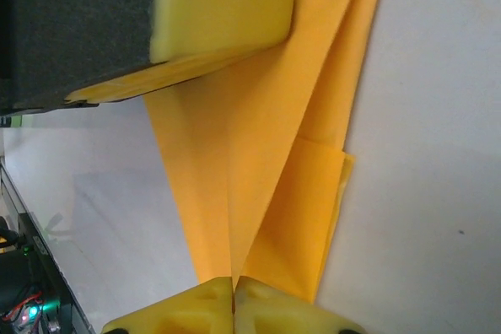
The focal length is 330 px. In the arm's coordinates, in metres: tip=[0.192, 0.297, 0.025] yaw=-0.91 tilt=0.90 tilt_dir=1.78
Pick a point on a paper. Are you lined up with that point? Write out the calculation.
Paper: at (256, 158)
Going straight down, the gripper lands at: (265, 281)
Error right in the image ≈ -0.003 m
Error up in the image ≈ 0.037 m
Image right, in the arm's axes = (cos(yaw), sin(yaw)) = (cos(-0.91), sin(-0.91)) = (0.614, -0.790)
Image up, in the arm's axes = (-sin(yaw), cos(yaw)) = (0.790, 0.614)
Move = error right × image right + error up × image up = -0.003 × (0.614, -0.790) + 0.037 × (0.790, 0.614) = (0.027, 0.025) m
Target = tip + move = (0.192, 0.297) + (0.027, 0.025) = (0.219, 0.322) m
Length of the move = √(0.027² + 0.025²) = 0.037 m
Lined up (within 0.02 m)? 0.037 ≥ 0.02, so no
